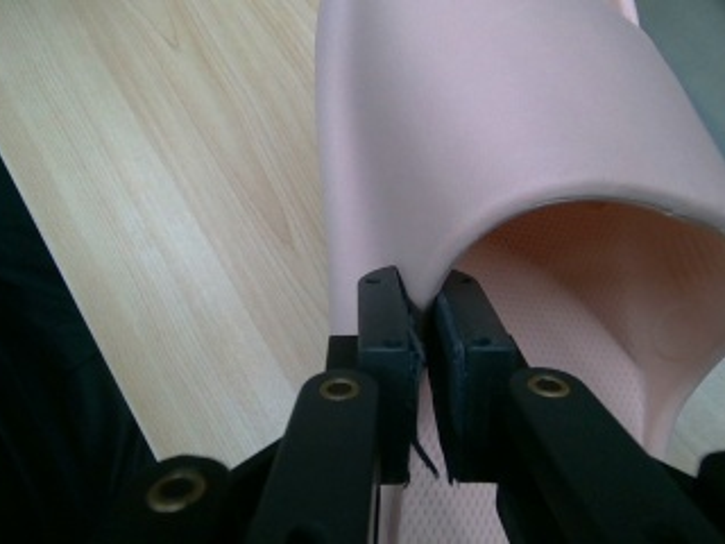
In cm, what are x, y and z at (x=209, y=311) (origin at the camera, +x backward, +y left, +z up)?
(-27.1, 8.4, -2.2)

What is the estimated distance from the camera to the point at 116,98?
29.7 centimetres

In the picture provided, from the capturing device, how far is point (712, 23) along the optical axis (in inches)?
10.28

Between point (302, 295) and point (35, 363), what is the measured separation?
0.191 m

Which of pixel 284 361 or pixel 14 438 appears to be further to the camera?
pixel 14 438

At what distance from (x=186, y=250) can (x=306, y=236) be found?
0.069 meters

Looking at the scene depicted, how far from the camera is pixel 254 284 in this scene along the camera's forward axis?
10.67 inches

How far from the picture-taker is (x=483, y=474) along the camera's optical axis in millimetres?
78

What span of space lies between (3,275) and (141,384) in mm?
154

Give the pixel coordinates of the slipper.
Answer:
[495, 137]

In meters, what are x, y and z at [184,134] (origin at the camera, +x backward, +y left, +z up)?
(-0.289, 0.104, 0.080)

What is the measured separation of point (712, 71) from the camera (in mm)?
257

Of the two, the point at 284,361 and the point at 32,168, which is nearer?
the point at 284,361

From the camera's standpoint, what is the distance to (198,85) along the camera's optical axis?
0.293 m

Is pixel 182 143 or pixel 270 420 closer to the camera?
pixel 270 420

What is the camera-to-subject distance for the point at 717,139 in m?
0.252

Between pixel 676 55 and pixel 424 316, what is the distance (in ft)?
0.855

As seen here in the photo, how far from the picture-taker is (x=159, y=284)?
277mm
